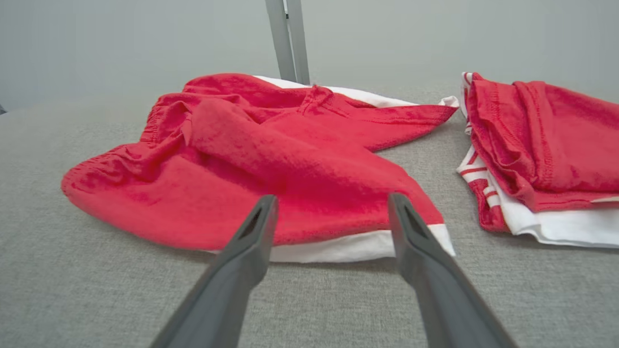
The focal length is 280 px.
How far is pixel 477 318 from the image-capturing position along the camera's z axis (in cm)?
5.9

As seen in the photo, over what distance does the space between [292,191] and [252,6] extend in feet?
2.007

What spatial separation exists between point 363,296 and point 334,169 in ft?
0.244

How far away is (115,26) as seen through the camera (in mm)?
710

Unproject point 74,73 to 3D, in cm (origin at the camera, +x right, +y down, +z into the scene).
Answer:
(-67.7, -29.0, 81.4)

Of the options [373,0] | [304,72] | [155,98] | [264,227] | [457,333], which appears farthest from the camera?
[304,72]

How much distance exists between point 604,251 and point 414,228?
16.4 centimetres

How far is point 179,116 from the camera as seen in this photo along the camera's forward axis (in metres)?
0.263

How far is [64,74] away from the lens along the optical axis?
32.36 inches

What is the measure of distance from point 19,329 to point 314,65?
0.663 meters

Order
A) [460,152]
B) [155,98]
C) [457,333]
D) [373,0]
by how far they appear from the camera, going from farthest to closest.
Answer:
[373,0] > [155,98] > [460,152] > [457,333]

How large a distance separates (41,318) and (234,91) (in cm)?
24.4

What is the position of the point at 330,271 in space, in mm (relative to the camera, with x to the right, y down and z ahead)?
(13, 60, 169)

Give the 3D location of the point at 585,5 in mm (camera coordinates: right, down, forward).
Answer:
(553, -340, 514)

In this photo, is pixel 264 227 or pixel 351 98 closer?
pixel 264 227

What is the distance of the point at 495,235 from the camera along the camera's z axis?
172mm

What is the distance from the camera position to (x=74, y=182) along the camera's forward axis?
20.3 centimetres

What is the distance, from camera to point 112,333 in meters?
0.159

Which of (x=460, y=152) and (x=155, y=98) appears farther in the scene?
(x=155, y=98)

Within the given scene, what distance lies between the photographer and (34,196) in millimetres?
261

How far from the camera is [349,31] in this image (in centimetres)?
62.5

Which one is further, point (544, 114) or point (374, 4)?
point (374, 4)

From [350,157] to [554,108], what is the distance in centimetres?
18.0
